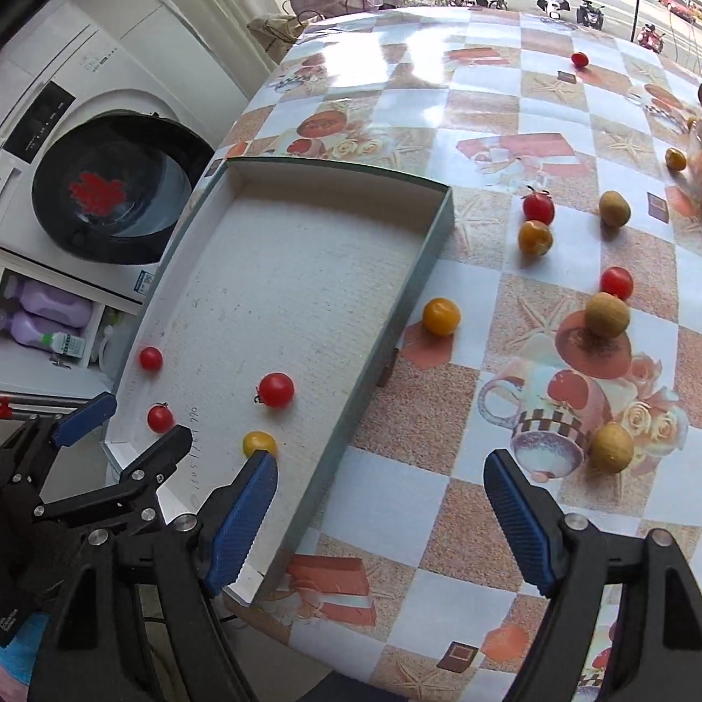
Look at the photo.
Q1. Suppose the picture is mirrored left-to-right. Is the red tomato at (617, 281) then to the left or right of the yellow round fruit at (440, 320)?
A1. Left.

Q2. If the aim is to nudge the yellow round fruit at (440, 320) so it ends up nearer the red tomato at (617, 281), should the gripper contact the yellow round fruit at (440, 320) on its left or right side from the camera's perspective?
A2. Left.

